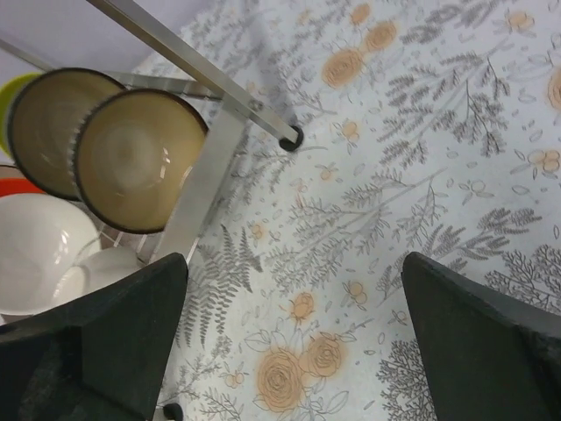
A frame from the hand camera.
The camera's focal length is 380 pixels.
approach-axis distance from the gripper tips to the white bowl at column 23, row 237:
138mm
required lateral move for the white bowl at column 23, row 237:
Left
